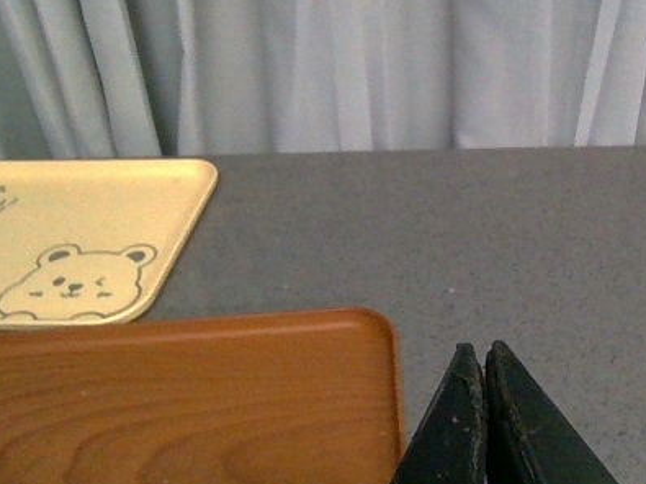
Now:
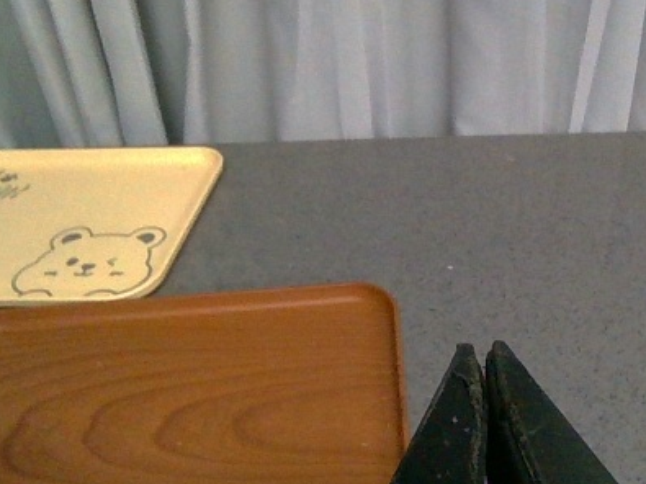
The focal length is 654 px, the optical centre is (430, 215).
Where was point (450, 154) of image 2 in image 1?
[452, 168]
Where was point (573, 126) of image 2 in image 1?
[578, 139]
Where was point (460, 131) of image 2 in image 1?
[462, 144]
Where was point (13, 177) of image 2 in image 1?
[1, 190]
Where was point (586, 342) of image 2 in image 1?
[594, 372]
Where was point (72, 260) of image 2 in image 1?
[59, 280]
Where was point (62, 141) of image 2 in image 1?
[53, 152]
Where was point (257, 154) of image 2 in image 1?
[253, 167]
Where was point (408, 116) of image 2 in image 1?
[408, 128]
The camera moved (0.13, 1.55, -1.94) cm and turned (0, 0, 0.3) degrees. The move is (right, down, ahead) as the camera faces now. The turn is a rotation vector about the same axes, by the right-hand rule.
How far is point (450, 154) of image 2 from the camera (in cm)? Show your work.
Same point in image 1: (452, 168)
Lens distortion: small
With the camera's turn undone = (452, 168) rotated by (0, 0, -0.3) degrees = (452, 168)
Parallax in y = 168 − 154 = 14 px
Pixels from centre = 168 − 215 = -47 px
Depth = (focal length × move down − pixels from centre × move ahead) ÷ parallax = (654 × 1.55 − (-47) × (-1.94)) ÷ 14 = (1013.7 − 91.18) ÷ 14 = 922.52 ÷ 14 = 65.9 cm
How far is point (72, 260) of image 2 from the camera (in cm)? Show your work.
Same point in image 1: (59, 280)
Lens distortion: small
With the camera's turn undone = (59, 280) rotated by (0, 0, -0.3) degrees = (59, 282)
Parallax in y = 282 − 260 = 22 px
Pixels from centre = 282 − 215 = 67 px
Depth = (focal length × move down − pixels from centre × move ahead) ÷ parallax = (654 × 1.55 − 67 × (-1.94)) ÷ 22 = (1013.7 − (-129.98)) ÷ 22 = 1143.68 ÷ 22 = 52.0 cm
